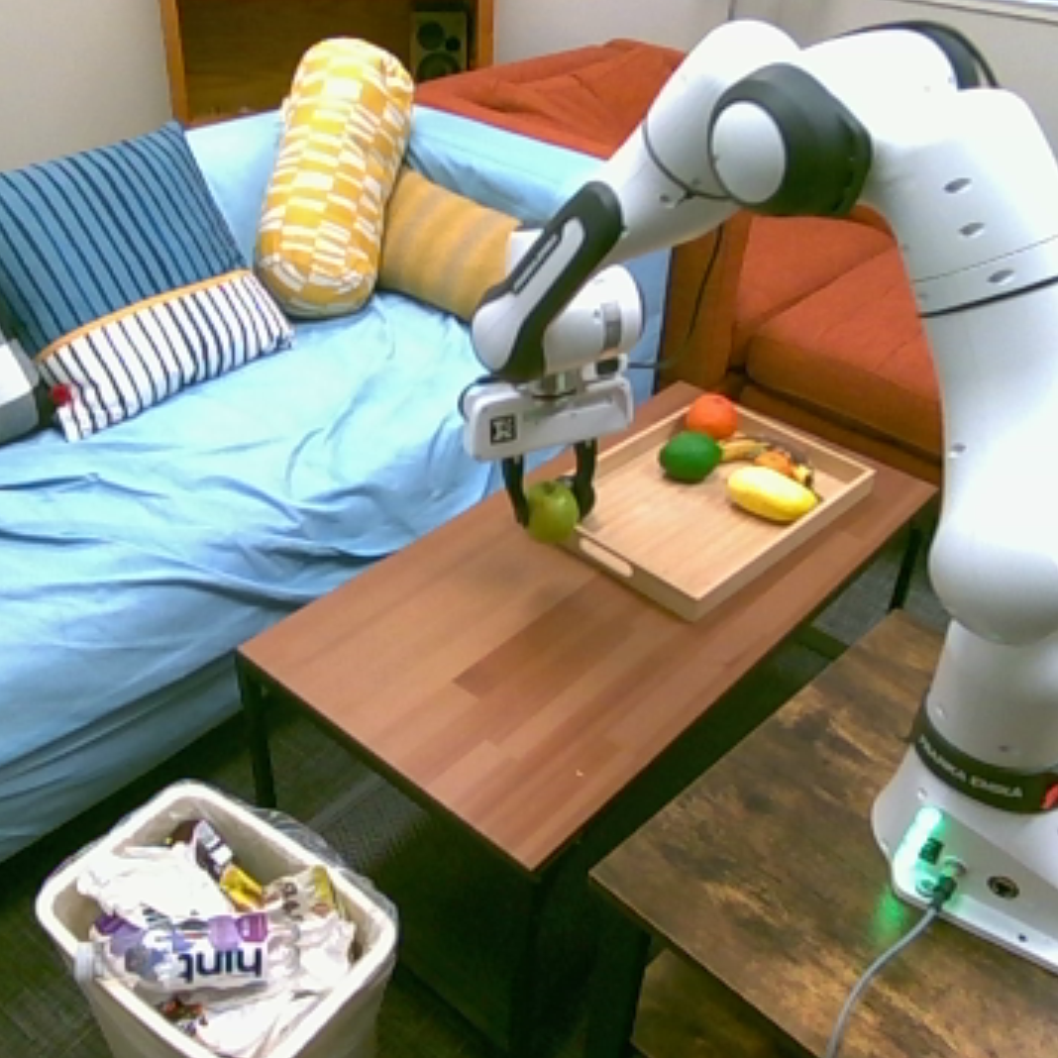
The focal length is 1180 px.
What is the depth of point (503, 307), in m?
1.137
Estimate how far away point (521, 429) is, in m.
1.328
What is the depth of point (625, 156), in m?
1.010
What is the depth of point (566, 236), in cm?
104.8
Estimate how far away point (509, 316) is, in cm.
113.1
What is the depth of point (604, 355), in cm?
119.9
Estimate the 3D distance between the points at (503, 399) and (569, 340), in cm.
16.7
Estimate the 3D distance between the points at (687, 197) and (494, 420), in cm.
39.5
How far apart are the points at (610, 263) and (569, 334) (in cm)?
12.4
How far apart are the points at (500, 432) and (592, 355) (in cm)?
17.4
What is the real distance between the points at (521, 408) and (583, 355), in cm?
15.5
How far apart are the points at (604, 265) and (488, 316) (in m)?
0.150
